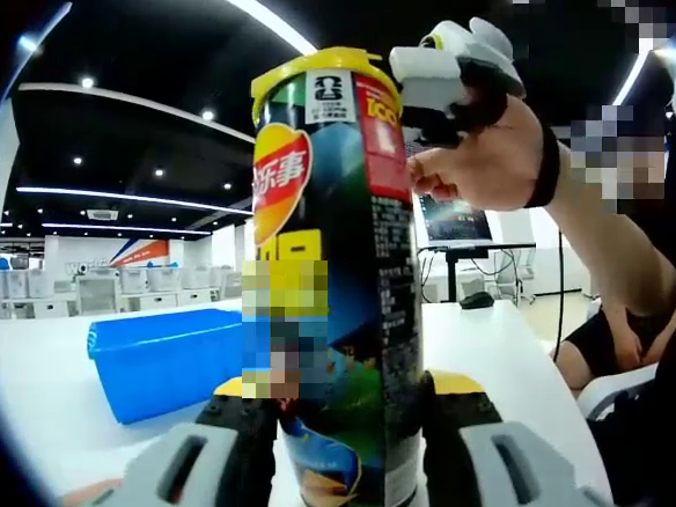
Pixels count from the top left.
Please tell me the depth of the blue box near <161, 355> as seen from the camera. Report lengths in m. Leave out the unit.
0.161
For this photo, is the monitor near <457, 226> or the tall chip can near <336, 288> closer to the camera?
tall chip can
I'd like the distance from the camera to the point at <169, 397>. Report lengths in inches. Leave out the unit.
6.2
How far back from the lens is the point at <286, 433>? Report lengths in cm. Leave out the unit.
7.4
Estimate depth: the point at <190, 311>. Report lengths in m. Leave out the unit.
0.338
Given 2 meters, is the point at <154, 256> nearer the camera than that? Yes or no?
no
